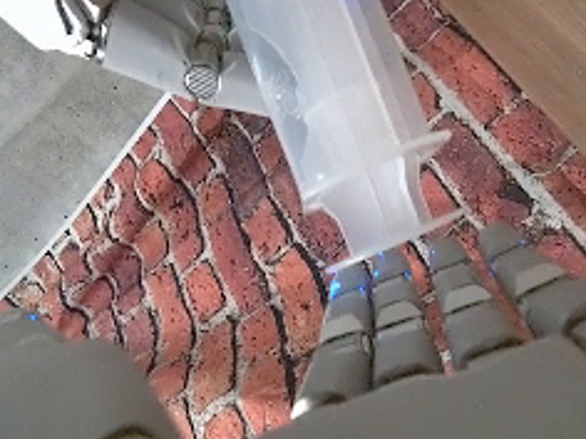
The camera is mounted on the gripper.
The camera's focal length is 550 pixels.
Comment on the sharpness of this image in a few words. slightly blurry, low resolution
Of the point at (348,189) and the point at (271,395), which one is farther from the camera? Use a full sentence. Of the point at (271,395) and the point at (348,189), the more distant from the viewpoint is the point at (271,395).
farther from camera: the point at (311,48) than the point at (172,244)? nope
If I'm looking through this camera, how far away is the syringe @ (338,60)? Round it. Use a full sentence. Seen from the camera, the syringe @ (338,60) lies at a depth of 18 cm.
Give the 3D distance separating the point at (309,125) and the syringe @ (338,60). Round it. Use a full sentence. The actual distance between the point at (309,125) and the syringe @ (338,60) is close to 2 cm.
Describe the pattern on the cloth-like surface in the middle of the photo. red brick pattern
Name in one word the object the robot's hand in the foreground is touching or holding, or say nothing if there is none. syringe
